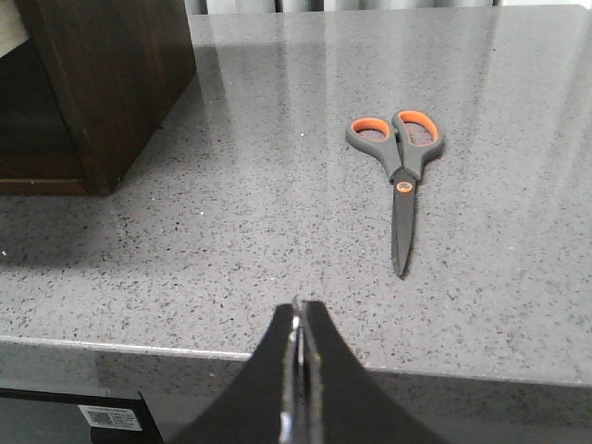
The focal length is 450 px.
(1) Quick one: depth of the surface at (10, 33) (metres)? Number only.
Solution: 0.255
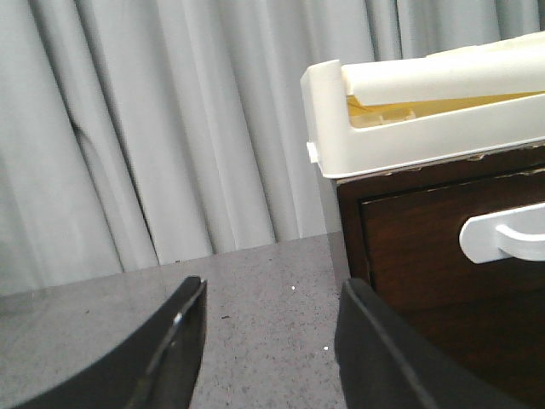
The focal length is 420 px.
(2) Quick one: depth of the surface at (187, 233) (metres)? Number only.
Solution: 0.829
